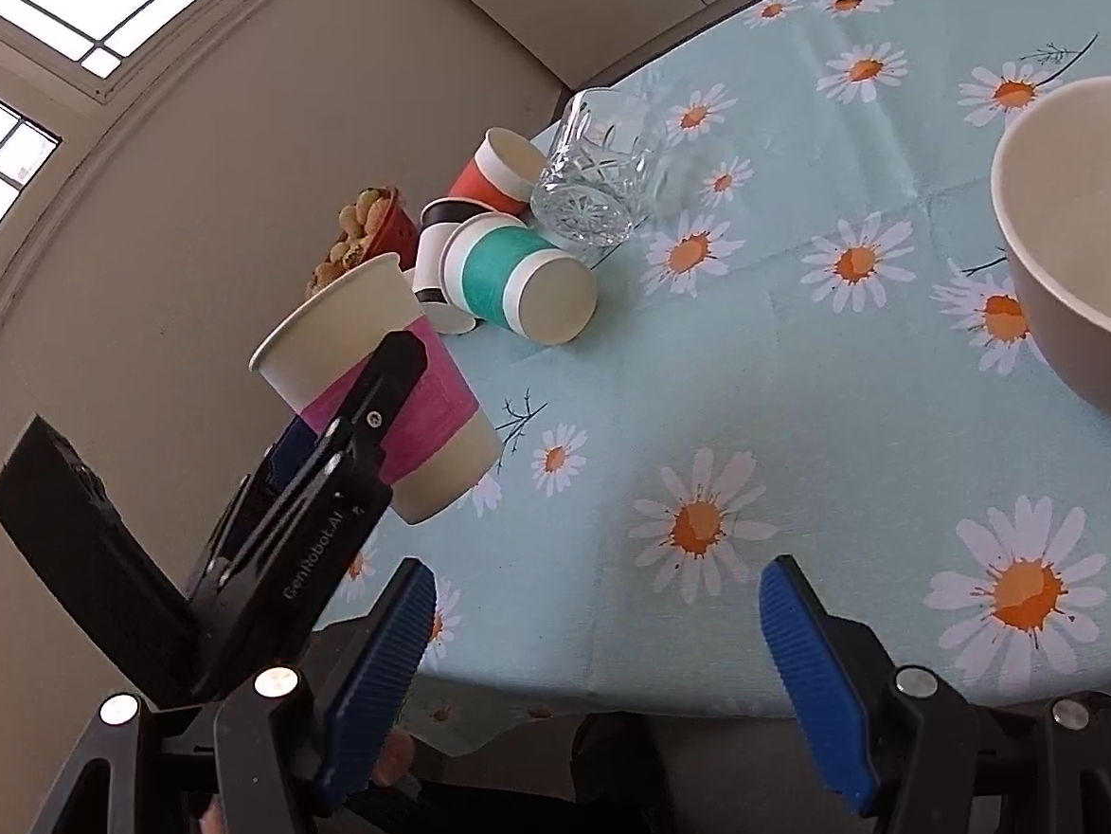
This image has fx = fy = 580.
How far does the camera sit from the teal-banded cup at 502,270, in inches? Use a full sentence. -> Along the camera's viewing axis, the teal-banded cup at 502,270 is 12.8 in out.
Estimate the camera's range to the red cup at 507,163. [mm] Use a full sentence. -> The range from the camera to the red cup at 507,163 is 424 mm.
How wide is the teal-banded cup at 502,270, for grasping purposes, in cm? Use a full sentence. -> The physical width of the teal-banded cup at 502,270 comes out to 5.8 cm.
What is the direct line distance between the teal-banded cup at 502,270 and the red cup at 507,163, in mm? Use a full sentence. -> A string stretched from the teal-banded cup at 502,270 to the red cup at 507,163 would measure 154 mm.
